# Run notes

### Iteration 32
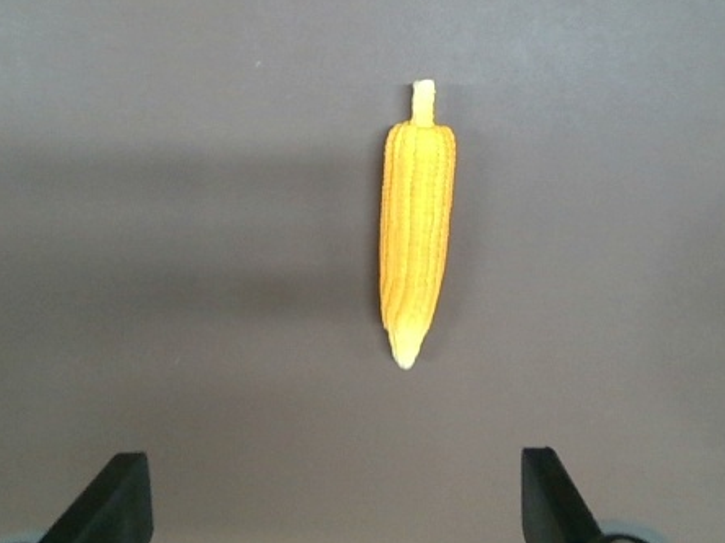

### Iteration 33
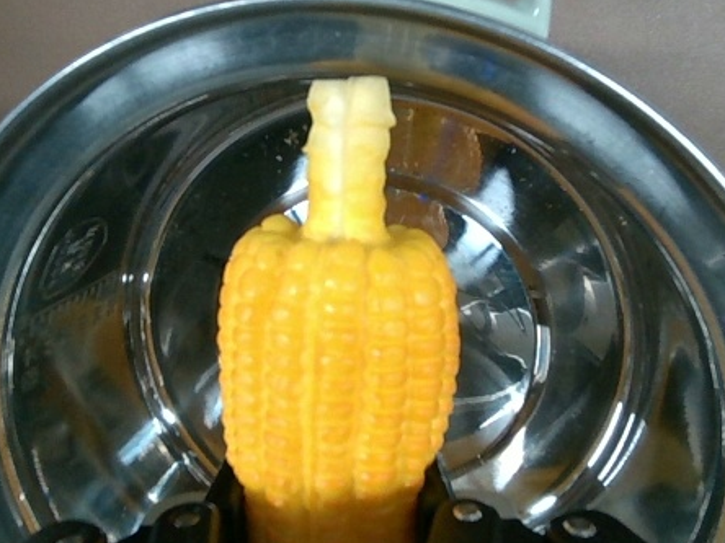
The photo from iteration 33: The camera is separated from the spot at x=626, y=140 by 12.6 centimeters.
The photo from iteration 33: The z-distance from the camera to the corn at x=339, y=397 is 12.1 centimeters.
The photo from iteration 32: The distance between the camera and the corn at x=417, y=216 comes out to 41.5 centimeters.
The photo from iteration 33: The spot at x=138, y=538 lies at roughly 12.2 centimeters from the camera.
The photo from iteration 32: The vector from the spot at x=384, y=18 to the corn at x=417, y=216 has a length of 14.0 centimeters.
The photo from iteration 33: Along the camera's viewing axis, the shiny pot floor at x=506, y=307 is 19.9 centimeters out.
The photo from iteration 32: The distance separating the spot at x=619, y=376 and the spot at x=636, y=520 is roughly 12.9 centimeters.
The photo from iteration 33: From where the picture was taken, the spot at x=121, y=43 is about 12.9 centimeters away.
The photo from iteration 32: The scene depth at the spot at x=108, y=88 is 45.0 centimeters.
